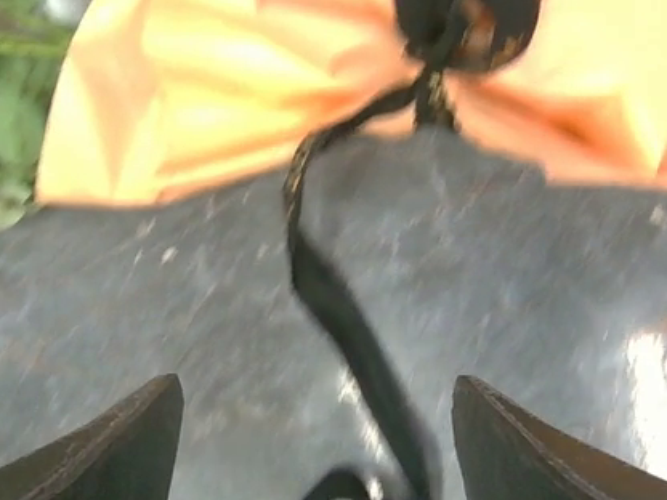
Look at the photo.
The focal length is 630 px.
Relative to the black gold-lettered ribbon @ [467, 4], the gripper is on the left.
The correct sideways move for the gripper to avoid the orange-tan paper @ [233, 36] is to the right.
